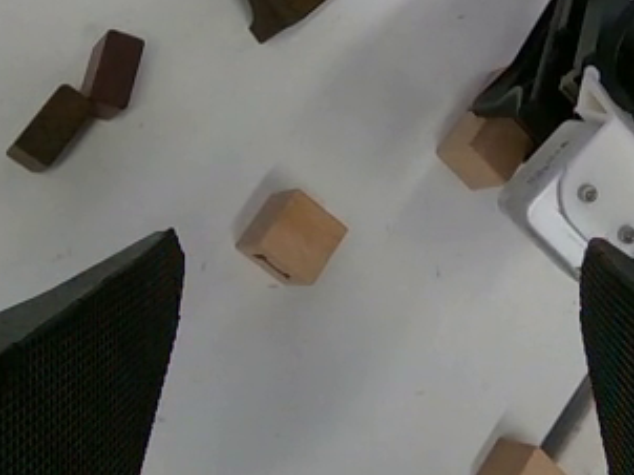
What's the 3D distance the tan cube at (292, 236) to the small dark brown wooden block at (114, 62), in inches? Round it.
4 in

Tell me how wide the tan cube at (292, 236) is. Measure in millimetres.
37 mm

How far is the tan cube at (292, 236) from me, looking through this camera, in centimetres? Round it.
34 cm

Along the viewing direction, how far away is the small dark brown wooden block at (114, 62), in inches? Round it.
12 in

